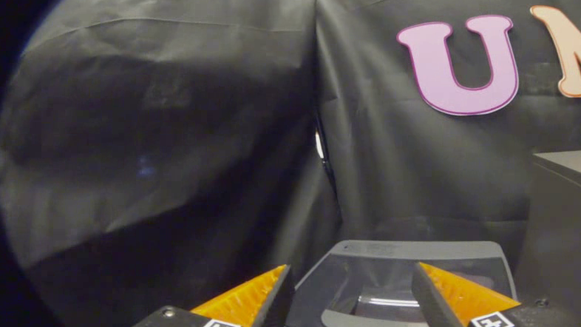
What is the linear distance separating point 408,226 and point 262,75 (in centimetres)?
46.7

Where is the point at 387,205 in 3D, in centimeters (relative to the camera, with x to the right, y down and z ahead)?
(20.3, 10.2, 47.6)

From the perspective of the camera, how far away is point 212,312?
89mm

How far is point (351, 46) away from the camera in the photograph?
0.45 meters

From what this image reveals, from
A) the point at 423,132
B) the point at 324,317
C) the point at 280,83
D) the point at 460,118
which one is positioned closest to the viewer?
the point at 324,317

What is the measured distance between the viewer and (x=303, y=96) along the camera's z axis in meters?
0.51

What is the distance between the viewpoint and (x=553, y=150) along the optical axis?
9.46 inches

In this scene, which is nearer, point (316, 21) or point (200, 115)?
point (200, 115)

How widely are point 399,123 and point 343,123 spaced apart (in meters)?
0.12

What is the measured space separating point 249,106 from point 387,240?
0.43 m

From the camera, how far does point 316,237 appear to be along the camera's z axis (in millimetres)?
519

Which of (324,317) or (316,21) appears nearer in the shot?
(324,317)

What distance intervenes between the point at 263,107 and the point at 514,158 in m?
0.49

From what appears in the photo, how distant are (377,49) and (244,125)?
1.025 feet

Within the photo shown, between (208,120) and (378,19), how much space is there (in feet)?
1.30

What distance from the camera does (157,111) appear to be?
1.021 feet

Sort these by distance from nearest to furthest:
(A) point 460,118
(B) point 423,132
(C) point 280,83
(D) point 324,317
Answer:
(D) point 324,317, (A) point 460,118, (B) point 423,132, (C) point 280,83

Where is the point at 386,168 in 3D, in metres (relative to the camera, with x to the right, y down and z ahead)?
(0.194, 0.011, 0.466)

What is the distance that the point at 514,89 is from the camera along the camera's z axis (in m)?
0.27

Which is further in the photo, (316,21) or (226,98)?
(316,21)

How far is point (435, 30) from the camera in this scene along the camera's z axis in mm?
333

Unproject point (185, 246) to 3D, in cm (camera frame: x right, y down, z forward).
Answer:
(-17.8, 14.6, 34.6)

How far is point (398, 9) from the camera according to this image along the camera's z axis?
0.36 meters
